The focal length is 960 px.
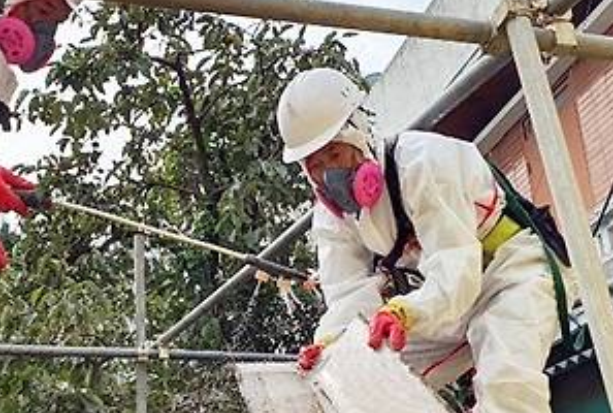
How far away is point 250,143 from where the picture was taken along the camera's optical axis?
950 cm

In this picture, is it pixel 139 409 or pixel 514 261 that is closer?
pixel 514 261

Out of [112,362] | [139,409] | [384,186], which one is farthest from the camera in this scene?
[112,362]

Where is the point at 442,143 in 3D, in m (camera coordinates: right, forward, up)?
(0.43, 3.16, 0.20)

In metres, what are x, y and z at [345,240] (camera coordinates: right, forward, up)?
(0.15, 3.70, -0.13)

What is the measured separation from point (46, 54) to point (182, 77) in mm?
6732

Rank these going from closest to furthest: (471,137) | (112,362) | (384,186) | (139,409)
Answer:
(384,186), (139,409), (112,362), (471,137)

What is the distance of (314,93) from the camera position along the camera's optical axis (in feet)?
10.7

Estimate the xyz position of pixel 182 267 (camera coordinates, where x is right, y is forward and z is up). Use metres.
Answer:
(-1.24, 9.50, -0.61)

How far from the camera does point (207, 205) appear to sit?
941cm

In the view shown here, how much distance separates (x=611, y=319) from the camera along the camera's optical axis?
72.4 inches

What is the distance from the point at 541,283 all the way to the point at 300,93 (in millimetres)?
1008

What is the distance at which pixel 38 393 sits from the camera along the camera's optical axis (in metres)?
7.85

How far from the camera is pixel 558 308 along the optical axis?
124 inches

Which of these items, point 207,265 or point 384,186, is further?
point 207,265

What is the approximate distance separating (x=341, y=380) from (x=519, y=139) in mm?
7898

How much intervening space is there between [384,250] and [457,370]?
1.71 feet

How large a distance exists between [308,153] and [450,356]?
901 mm

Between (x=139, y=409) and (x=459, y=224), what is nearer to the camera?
(x=459, y=224)

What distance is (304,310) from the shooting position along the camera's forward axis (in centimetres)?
909

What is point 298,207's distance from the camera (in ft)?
30.8

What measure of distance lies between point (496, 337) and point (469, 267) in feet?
0.84

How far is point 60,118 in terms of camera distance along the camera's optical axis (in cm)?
952
